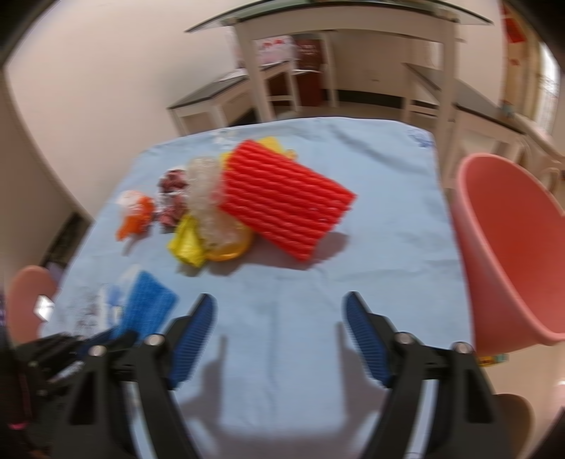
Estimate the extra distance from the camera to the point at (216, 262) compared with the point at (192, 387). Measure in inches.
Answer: 2.5
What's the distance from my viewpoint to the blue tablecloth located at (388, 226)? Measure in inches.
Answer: 6.6
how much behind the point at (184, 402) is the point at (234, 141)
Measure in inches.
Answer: 7.6
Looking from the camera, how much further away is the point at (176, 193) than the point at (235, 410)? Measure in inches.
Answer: 4.0
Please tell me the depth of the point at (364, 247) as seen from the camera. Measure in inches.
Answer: 6.4
